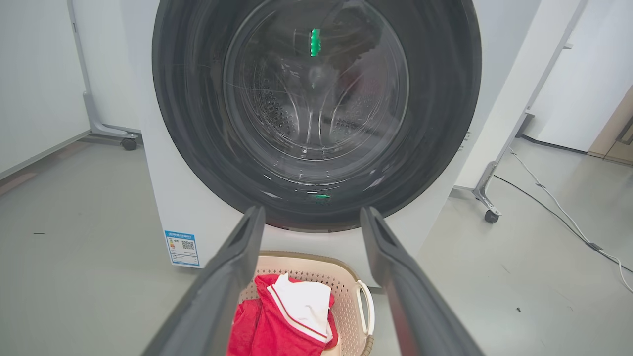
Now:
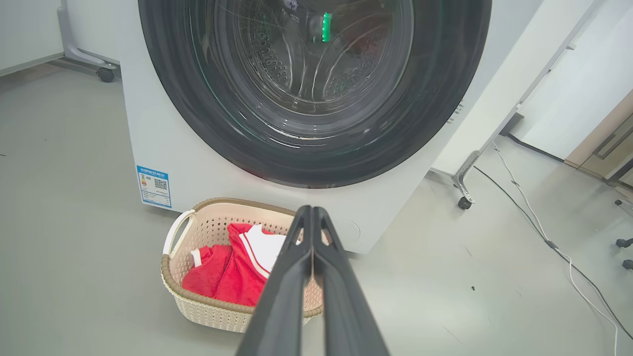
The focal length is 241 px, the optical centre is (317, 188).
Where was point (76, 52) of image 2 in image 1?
[101, 128]
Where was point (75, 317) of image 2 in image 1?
out of view
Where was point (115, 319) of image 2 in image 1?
out of view
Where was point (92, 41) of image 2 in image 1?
[114, 115]
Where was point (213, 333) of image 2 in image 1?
out of view
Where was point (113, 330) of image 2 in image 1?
out of view
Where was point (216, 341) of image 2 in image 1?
out of view
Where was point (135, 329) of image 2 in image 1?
out of view
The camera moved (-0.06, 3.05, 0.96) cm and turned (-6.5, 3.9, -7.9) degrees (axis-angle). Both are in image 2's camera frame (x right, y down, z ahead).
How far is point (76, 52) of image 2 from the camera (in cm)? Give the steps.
Same point in image 1: (101, 128)
Lens distortion: too large to triangulate
Depth by eye ≈ 88.2 cm
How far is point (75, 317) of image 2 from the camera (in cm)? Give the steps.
Same point in image 1: out of view, so can't triangulate
Depth by eye ≈ 33.1 cm
